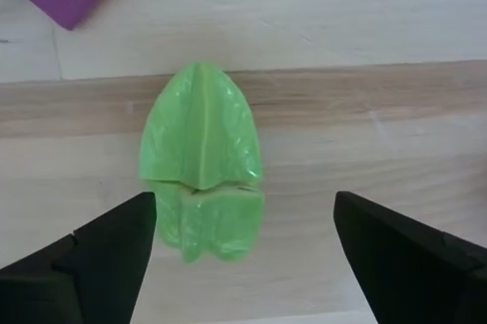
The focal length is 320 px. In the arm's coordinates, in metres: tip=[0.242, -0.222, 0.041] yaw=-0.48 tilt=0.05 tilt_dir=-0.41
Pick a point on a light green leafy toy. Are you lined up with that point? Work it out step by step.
Light green leafy toy: at (201, 164)
Where the gripper would land: (246, 203)
Error right in the image ≈ -0.016 m
Error up in the image ≈ 0.014 m
Image right, in the arm's axes = (cos(yaw), sin(yaw)) = (cos(-0.48), sin(-0.48)) = (0.887, -0.462)
Image up, in the arm's axes = (-sin(yaw), cos(yaw)) = (0.462, 0.887)
Move = error right · image right + error up · image up = -0.016 · (0.887, -0.462) + 0.014 · (0.462, 0.887) = (-0.008, 0.020) m
New position = tip + move = (0.242, -0.222) + (-0.008, 0.020) = (0.234, -0.202) m
Length of the move = √((-0.008)² + 0.020²) = 0.022 m
Lined up (within 0.02 m)? 0.022 ≥ 0.02, so no
